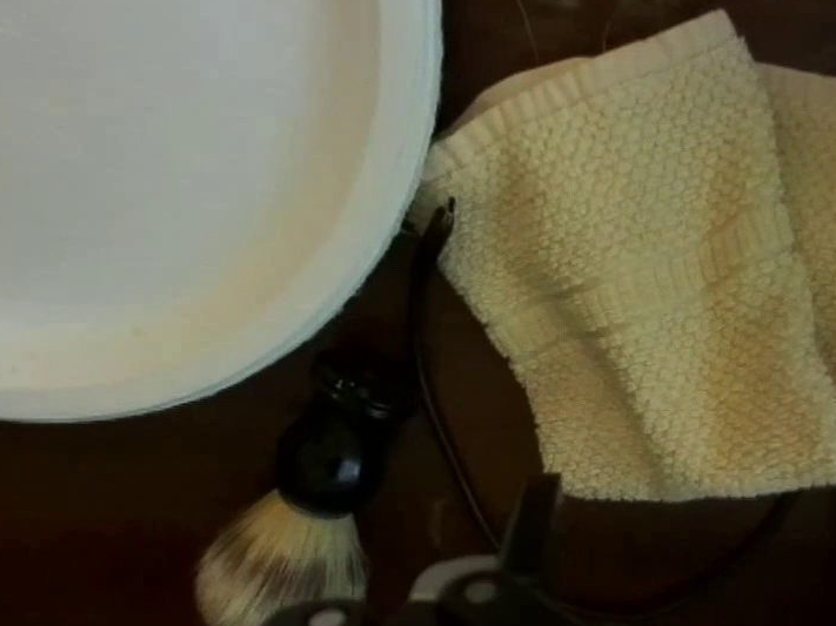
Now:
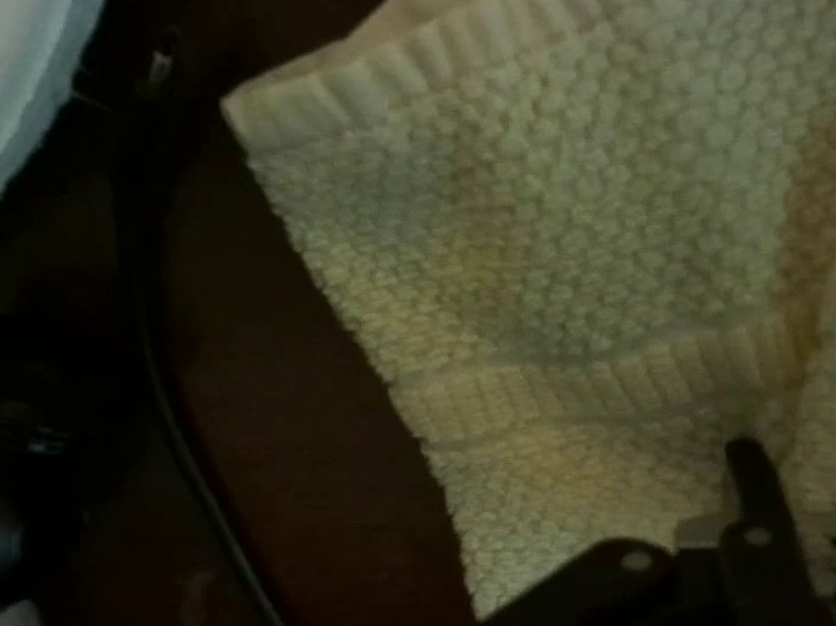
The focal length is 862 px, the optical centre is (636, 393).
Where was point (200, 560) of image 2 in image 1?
[441, 490]
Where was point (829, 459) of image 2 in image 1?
moved
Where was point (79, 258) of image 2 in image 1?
[381, 309]
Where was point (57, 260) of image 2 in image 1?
[369, 311]
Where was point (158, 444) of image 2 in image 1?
[419, 417]
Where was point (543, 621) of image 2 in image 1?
on the gripper
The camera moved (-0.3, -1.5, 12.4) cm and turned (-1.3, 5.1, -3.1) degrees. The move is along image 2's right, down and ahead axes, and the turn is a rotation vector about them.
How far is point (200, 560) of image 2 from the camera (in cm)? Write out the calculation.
Match in image 1: (441, 490)
Lens distortion: small
Without the rotation = (441, 490) rotated by (1.3, -5.1, 3.1) degrees = (354, 459)
Parallax in x = 354 − 200 = 154 px
Pixels from centre = 354 − 636 = -282 px
Depth = (focal length × move right − pixels from centre × move ahead) / parallax = (862 × (-0.3) − (-282) × 12.4) / 154 = (-258.6 − (-3496.8)) / 154 = 3238.2 / 154 = 21.0 cm
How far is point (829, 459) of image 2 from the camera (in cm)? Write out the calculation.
Match in image 1: it moved, so can't triangulate
Estimated depth ≈ 15.2 cm
